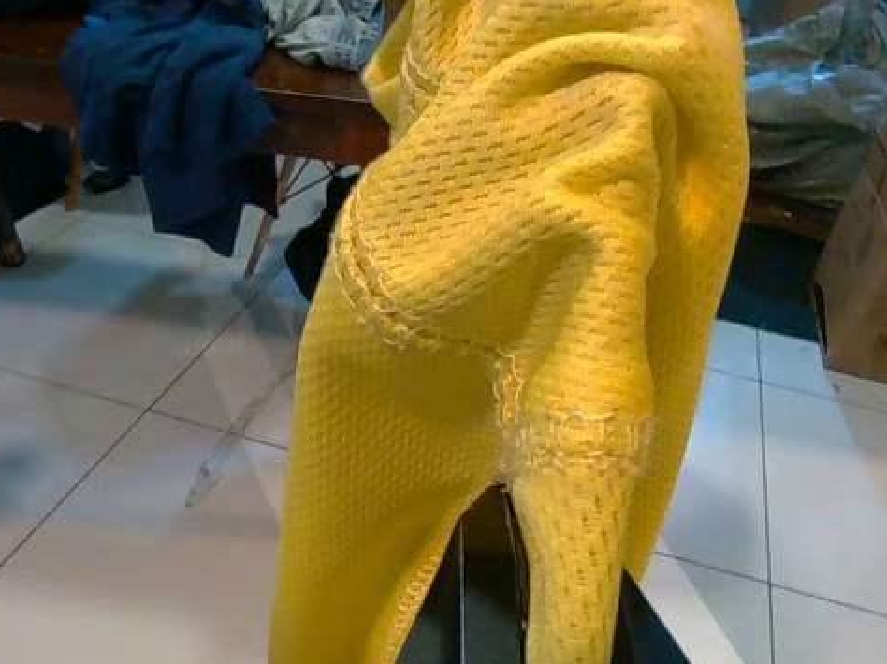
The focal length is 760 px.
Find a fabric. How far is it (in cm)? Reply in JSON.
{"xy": [158, 66], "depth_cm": 76.2}
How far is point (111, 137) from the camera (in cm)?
78.5
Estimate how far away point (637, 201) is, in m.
0.077
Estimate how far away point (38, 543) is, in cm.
110.6
